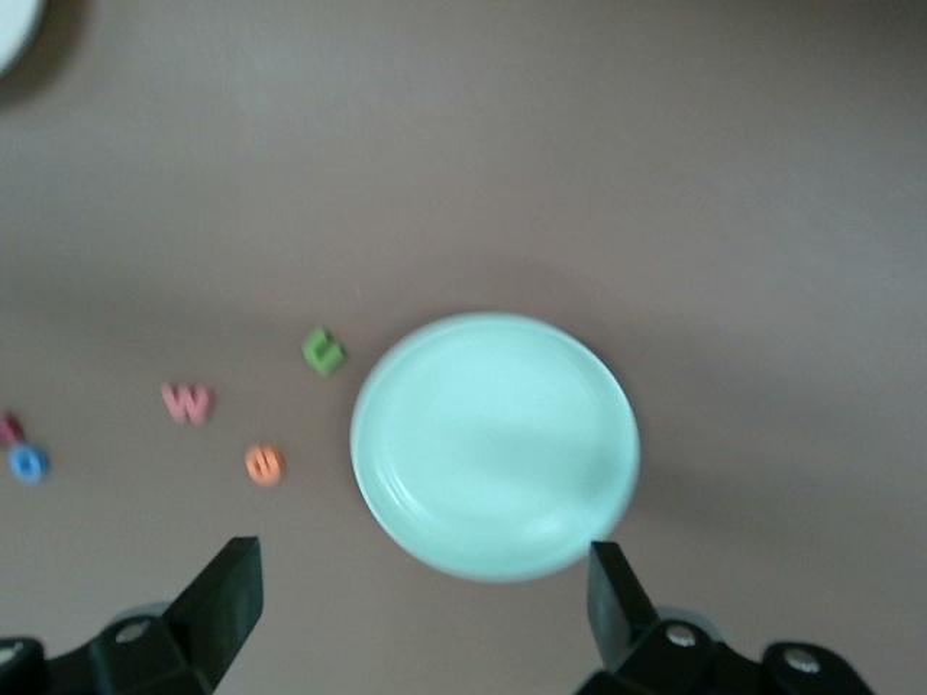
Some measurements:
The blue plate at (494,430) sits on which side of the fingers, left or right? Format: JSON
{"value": "right"}

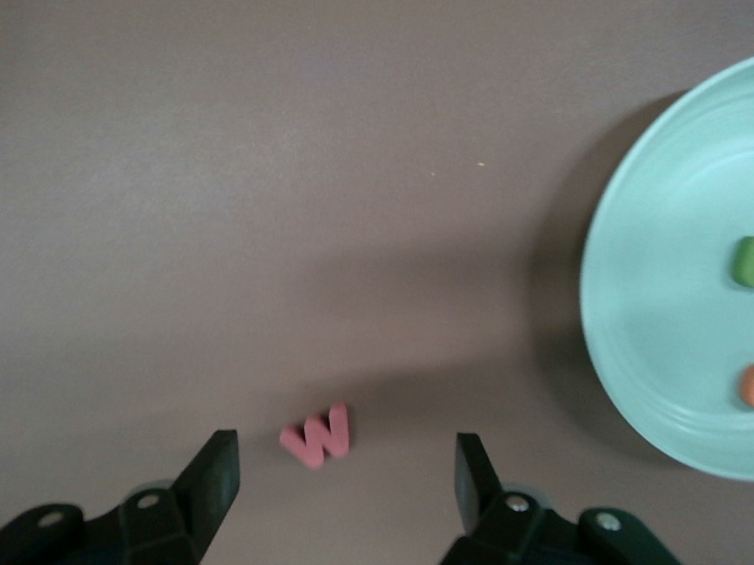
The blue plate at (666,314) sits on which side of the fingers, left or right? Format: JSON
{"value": "right"}

